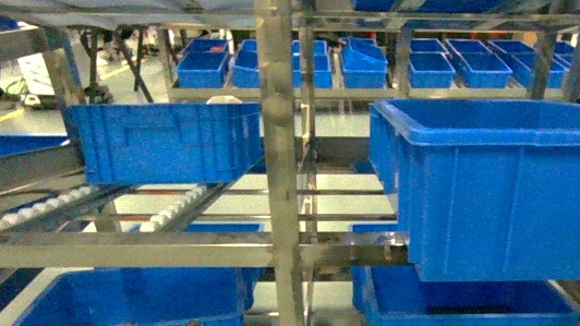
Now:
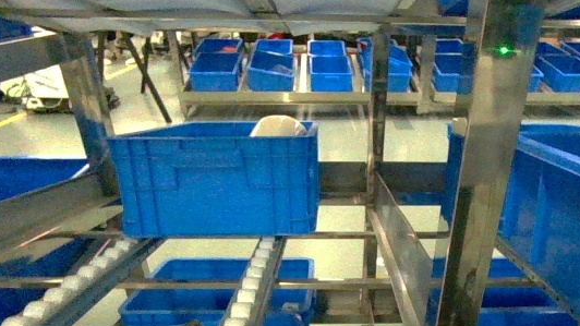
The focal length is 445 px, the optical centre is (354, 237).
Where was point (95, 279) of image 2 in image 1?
[58, 208]
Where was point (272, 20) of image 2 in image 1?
[205, 14]
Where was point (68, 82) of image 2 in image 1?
[50, 70]
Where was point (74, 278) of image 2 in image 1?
[42, 204]
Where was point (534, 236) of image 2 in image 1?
[388, 173]
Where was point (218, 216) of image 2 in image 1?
[160, 167]
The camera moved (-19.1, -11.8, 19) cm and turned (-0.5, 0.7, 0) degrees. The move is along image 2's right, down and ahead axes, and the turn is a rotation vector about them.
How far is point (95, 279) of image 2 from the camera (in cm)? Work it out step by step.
Match in image 1: (58, 208)
Lens distortion: small
With the camera's turn undone = (58, 208) rotated by (0.5, -0.7, 0) degrees = (50, 204)
Shift in y = 204 - 279 = -75 px
Pixels from centre = 204 - 237 = -33 px
Depth = (focal length × move down - pixels from centre × move ahead) / shift = (445 × (-11.8) - (-33) × 19) / (-75) = (-5251 - (-627)) / (-75) = -4624 / (-75) = 61.7 cm
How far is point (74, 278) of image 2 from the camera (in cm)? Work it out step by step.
Match in image 1: (42, 204)
Lens distortion: small
With the camera's turn undone = (42, 204) rotated by (0.5, -0.7, 0) degrees = (34, 200)
Shift in y = 200 - 278 = -78 px
Pixels from centre = 200 - 237 = -37 px
Depth = (focal length × move down - pixels from centre × move ahead) / shift = (445 × (-11.8) - (-37) × 19) / (-78) = (-5251 - (-703)) / (-78) = -4548 / (-78) = 58.3 cm
